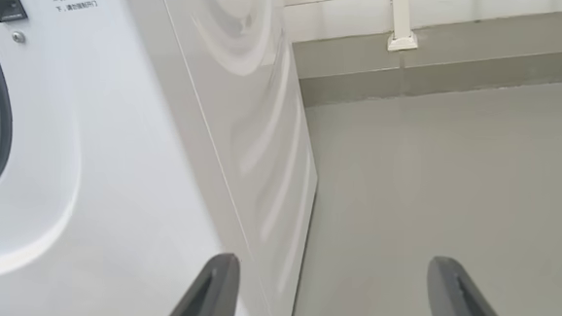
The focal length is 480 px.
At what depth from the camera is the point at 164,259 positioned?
0.429 metres

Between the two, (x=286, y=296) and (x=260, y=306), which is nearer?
(x=260, y=306)

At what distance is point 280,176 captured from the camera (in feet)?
2.007

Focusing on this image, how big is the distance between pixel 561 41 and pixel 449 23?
0.270 metres

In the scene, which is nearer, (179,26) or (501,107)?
(179,26)

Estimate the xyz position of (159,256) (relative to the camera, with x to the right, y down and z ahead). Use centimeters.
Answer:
(-10.5, 8.7, 42.7)

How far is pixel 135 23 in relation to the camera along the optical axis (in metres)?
0.317

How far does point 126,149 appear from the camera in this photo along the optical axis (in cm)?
36.8

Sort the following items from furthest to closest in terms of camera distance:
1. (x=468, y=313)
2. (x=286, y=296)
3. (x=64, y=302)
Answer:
(x=286, y=296), (x=64, y=302), (x=468, y=313)

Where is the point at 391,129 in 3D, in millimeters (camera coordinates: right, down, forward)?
(223, -55, 960)

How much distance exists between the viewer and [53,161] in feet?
1.327

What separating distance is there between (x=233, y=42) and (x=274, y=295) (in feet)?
0.916

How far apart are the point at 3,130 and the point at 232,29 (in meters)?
0.215

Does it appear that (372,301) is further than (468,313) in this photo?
Yes

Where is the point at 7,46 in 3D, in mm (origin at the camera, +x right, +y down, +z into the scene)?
(-190, -77, 355)

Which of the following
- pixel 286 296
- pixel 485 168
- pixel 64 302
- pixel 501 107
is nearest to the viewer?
pixel 64 302

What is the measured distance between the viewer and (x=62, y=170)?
40.7 centimetres

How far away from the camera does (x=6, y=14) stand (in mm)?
340

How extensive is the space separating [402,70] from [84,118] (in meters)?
0.800

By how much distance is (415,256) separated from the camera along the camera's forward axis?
2.155ft

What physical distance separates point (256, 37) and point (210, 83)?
15.6 centimetres

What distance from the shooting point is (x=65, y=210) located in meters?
0.420

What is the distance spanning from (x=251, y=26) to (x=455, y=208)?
1.368 feet
